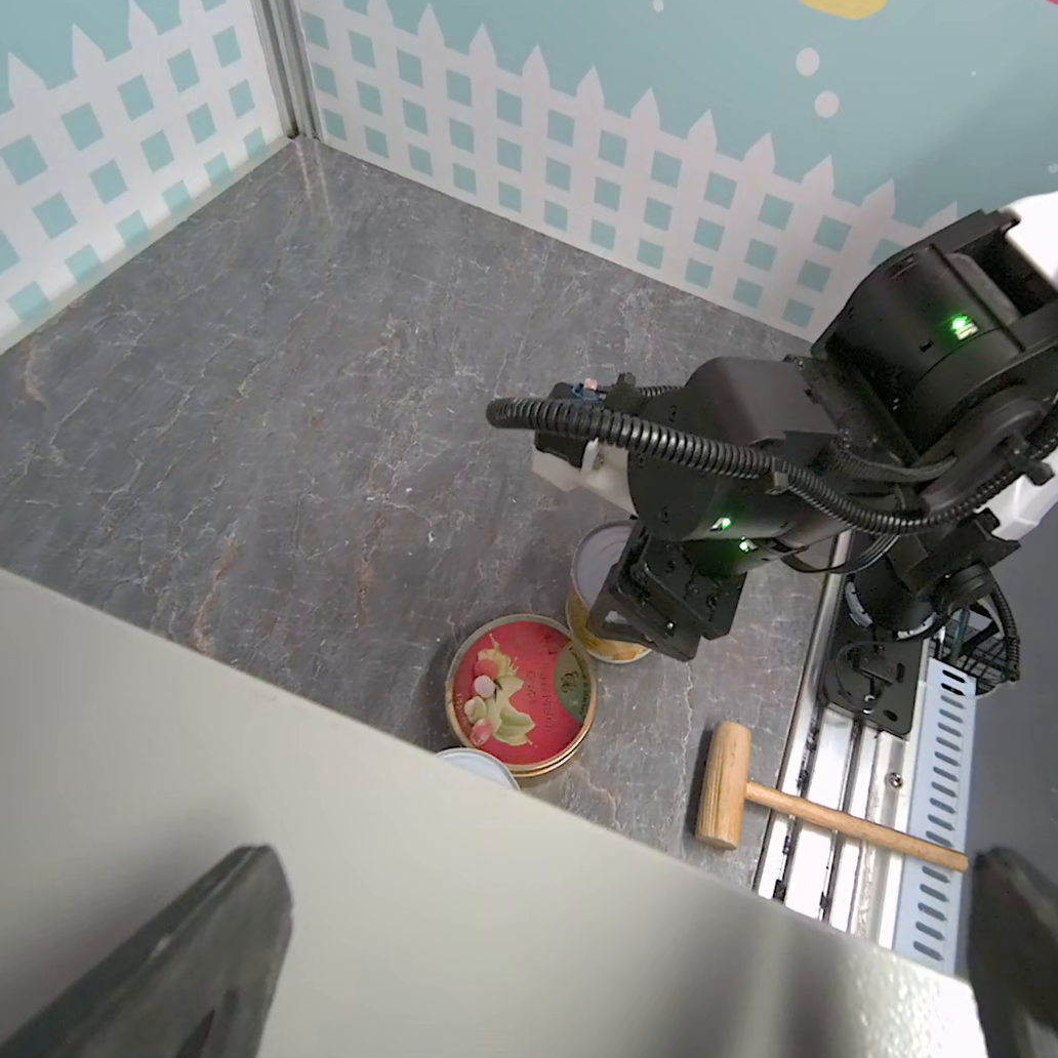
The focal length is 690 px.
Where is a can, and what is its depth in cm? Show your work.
Location: (521, 696)
Edge pixels: (457, 650), (588, 731)
Size in the image = √((588 - 457)² + (731 - 650)²) = 154 px
Real size ≈ 9.9 cm
Distance = focal length · real size / size in the image = 690 · 9.9 / 154 = 44.4 cm
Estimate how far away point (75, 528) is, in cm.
50.4
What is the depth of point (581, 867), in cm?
11.4
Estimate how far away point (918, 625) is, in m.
0.523
